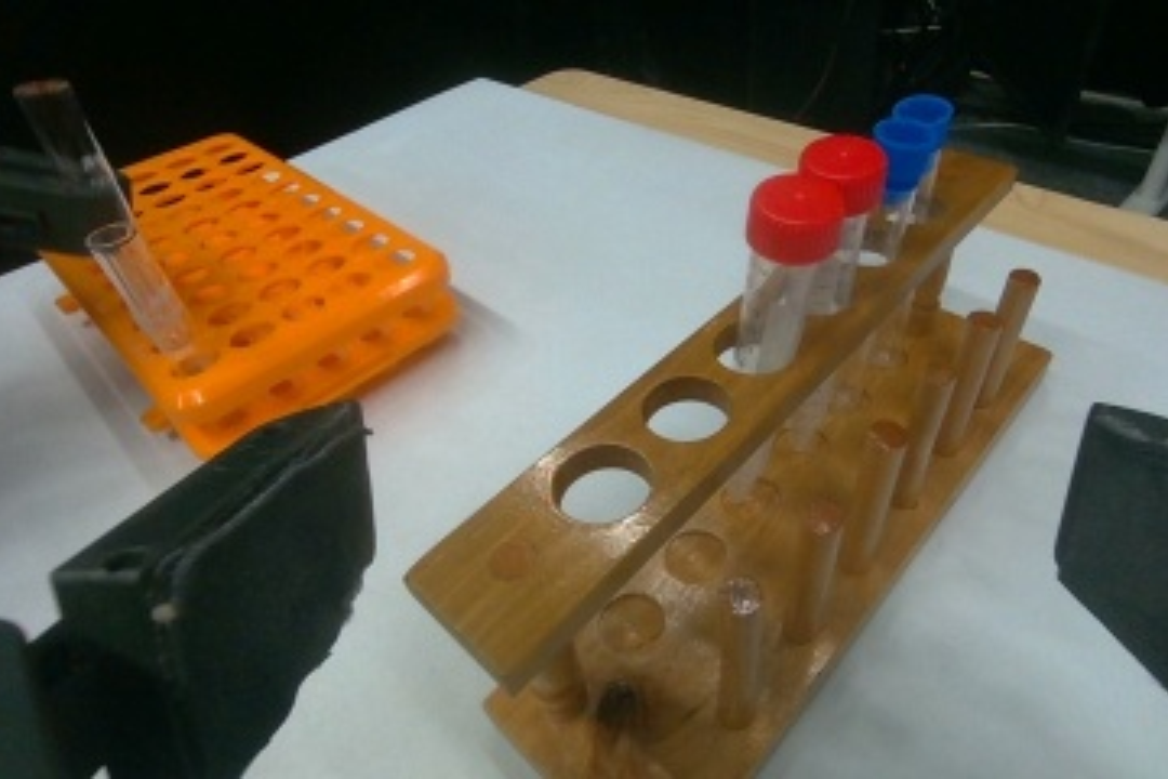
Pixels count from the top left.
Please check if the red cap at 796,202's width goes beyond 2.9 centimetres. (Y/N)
N
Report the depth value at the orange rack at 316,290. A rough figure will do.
approximately 30 centimetres
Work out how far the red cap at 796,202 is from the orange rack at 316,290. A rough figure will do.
approximately 22 centimetres
